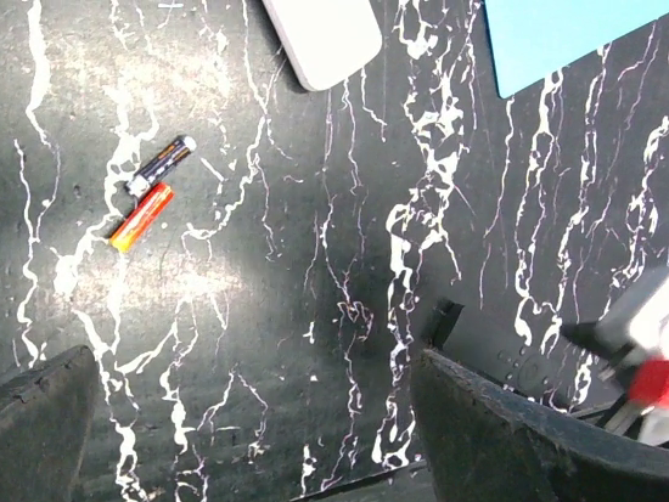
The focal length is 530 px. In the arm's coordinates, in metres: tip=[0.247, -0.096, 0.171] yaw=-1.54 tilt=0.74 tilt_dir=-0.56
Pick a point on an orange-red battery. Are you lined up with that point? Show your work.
Orange-red battery: pixel (131, 230)
Going straight down, the gripper lands at: (123, 256)
Offset right in the image ~ 0.003 m
Offset up in the image ~ 0.015 m
Image right, in the arm's axes = (cos(yaw), sin(yaw)) = (cos(-1.54), sin(-1.54)) = (0.031, -1.000)
Image up, in the arm's axes = (-sin(yaw), cos(yaw)) = (1.000, 0.031)
Move = offset right * image right + offset up * image up = 0.003 * (0.031, -1.000) + 0.015 * (1.000, 0.031) = (0.015, -0.003) m
Goal = tip + move = (0.247, -0.096) + (0.015, -0.003) = (0.262, -0.099) m
Length of the move = sqrt(0.015**2 + (-0.003)**2) = 0.015 m
Lined up (within 0.02 m)? 0.015 < 0.02, so yes
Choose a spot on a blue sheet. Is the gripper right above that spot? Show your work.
Blue sheet: pixel (544, 30)
Going straight down, the gripper lands at: (123, 256)
Offset right in the image ~ 0.303 m
Offset up in the image ~ 0.138 m
Image right, in the arm's axes = (cos(yaw), sin(yaw)) = (cos(-1.54), sin(-1.54)) = (0.031, -1.000)
Image up, in the arm's axes = (-sin(yaw), cos(yaw)) = (1.000, 0.031)
Move = offset right * image right + offset up * image up = 0.303 * (0.031, -1.000) + 0.138 * (1.000, 0.031) = (0.147, -0.299) m
Goal = tip + move = (0.247, -0.096) + (0.147, -0.299) = (0.394, -0.395) m
Length of the move = sqrt(0.147**2 + (-0.299)**2) = 0.333 m
Lined up (within 0.02 m)? 0.333 >= 0.02, so no
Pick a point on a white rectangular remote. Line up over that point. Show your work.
White rectangular remote: pixel (329, 30)
Going straight down, the gripper lands at: (123, 256)
Offset right in the image ~ 0.114 m
Offset up in the image ~ 0.118 m
Image right, in the arm's axes = (cos(yaw), sin(yaw)) = (cos(-1.54), sin(-1.54)) = (0.031, -1.000)
Image up, in the arm's axes = (-sin(yaw), cos(yaw)) = (1.000, 0.031)
Move = offset right * image right + offset up * image up = 0.114 * (0.031, -1.000) + 0.118 * (1.000, 0.031) = (0.122, -0.110) m
Goal = tip + move = (0.247, -0.096) + (0.122, -0.110) = (0.369, -0.206) m
Length of the move = sqrt(0.122**2 + (-0.110)**2) = 0.164 m
Lined up to begin with (within 0.02 m)? 0.164 >= 0.02, so no
